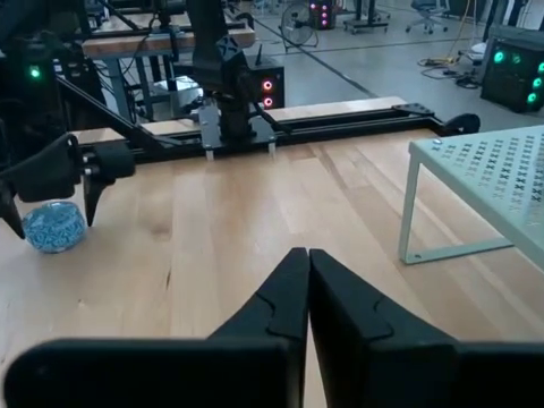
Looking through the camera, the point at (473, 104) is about 3.09 m away.
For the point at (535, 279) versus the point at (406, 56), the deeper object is the point at (406, 56).
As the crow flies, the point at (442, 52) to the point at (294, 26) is 2.03 m.
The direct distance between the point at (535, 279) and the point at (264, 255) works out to 0.28 m.
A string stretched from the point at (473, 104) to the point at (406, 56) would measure 1.67 m.
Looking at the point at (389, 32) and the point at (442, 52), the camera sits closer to the point at (442, 52).
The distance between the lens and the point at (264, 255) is 0.42 m.
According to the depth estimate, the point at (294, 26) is 5.17 m from the camera.
